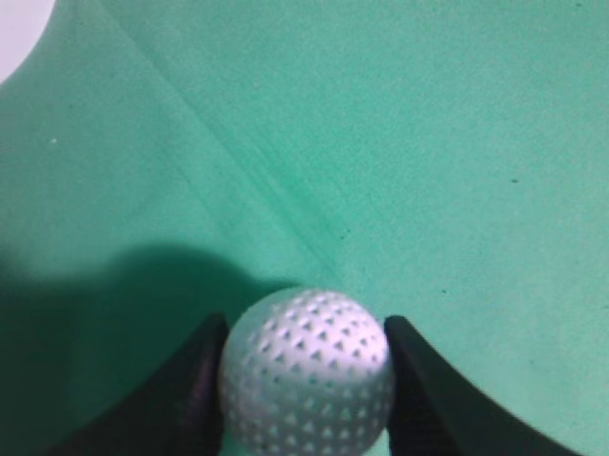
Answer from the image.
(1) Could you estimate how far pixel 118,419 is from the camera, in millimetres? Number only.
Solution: 70
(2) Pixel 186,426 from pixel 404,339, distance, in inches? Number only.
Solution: 1.9
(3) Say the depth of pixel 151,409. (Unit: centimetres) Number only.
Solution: 7.3
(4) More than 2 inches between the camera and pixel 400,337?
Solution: yes
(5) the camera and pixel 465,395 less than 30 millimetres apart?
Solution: no
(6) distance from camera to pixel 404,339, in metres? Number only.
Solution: 0.099
